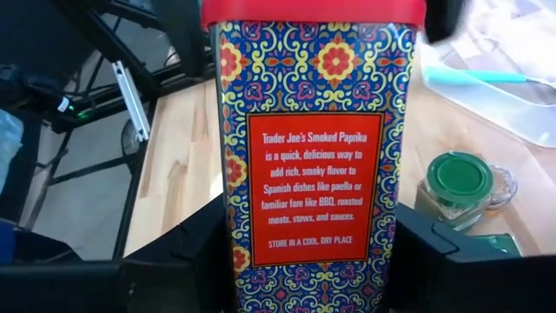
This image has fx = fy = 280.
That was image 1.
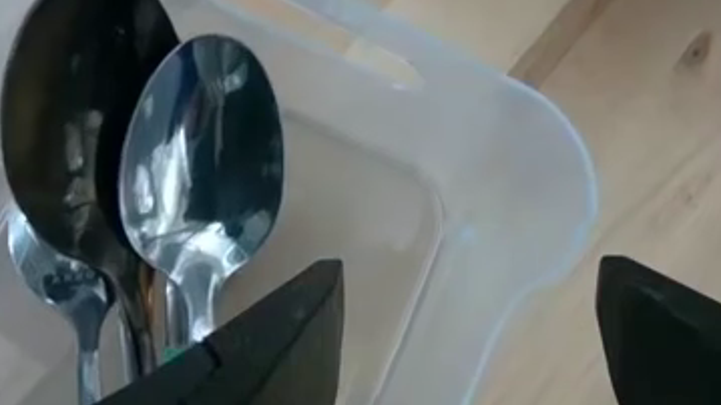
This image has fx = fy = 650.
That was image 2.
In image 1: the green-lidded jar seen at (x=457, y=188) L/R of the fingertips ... right
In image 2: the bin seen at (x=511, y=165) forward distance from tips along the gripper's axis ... 11 cm
